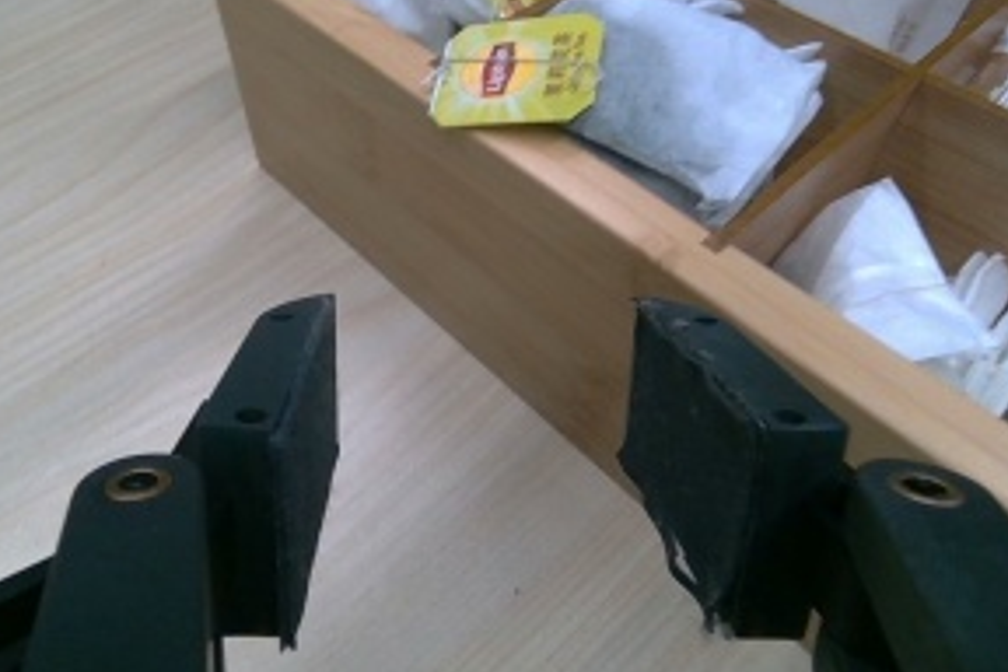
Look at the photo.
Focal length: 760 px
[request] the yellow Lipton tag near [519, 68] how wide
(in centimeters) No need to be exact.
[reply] about 3 centimeters
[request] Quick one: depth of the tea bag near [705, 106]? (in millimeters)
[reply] about 141 millimeters
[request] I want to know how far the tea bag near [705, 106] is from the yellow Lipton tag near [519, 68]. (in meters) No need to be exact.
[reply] about 0.04 meters
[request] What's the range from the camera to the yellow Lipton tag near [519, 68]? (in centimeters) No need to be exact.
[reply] about 15 centimeters
